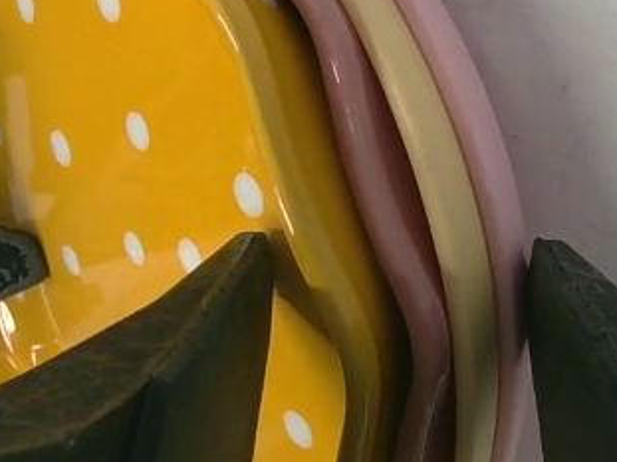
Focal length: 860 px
Prompt: From the camera, how far is the spot at pixel (417,415) (cm)?
Response: Approximately 13.3 centimetres

Prompt: How far is the spot at pixel (612,346) from me, looking through this camera (cm)?
Response: Approximately 9.2 centimetres

Prompt: What's the z-distance of the spot at pixel (292,457) from the camera (cm)?
Response: Approximately 16.6 centimetres

Prompt: Depth to the spot at pixel (308,165), please. Answer in cm.
Response: Approximately 12.3 centimetres

Prompt: Give the depth of the spot at pixel (40,14) relative to the camera. Answer in cm.
Response: Approximately 18.7 centimetres

Prompt: How far from the camera would you say the spot at pixel (129,28) is (cm)?
Response: Approximately 16.2 centimetres

Prompt: quick q: the spot at pixel (469,377) under 6 centimetres from the cam?
Response: No

Prompt: If I drew a straight line from the spot at pixel (612,346) to the spot at pixel (469,377), how long would it be (cm)?
Response: Approximately 4.2 centimetres

